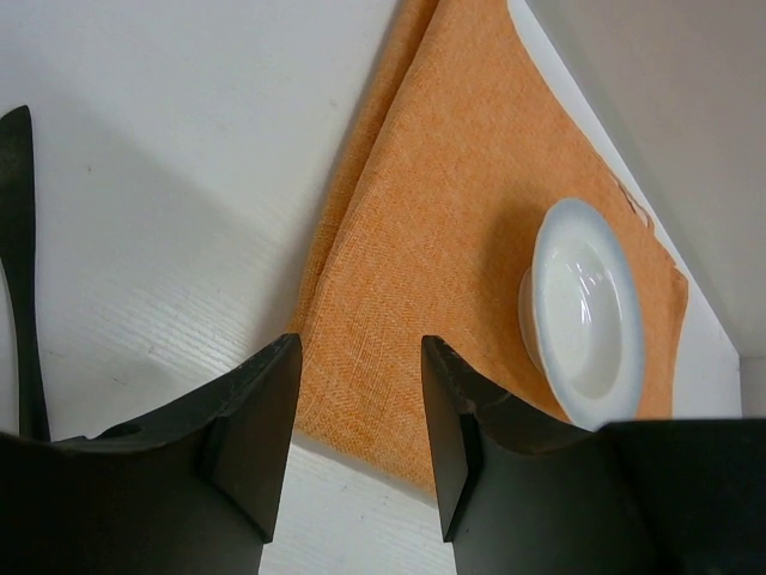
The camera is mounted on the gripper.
Does the end effector need a leftward or rightward shift to align with the white plate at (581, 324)? Tell me briefly.

Right for the white plate.

Tell me the gap between the fingertips and the orange placemat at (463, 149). Measure in inches. Tell me briefly.

The fingertips are 8.6 inches from the orange placemat.

Tell me the distance from the viewpoint to the white plate. Measure in inches. Tell me briefly.

The depth is 15.3 inches.

